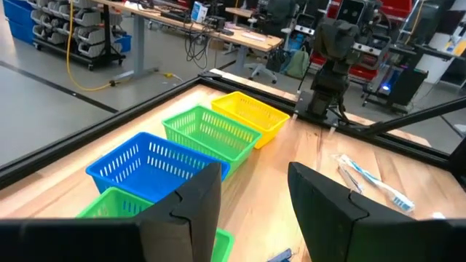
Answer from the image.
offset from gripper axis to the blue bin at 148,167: 15.0 centimeters left, 12.4 centimeters down
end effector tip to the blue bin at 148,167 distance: 30.9 centimeters
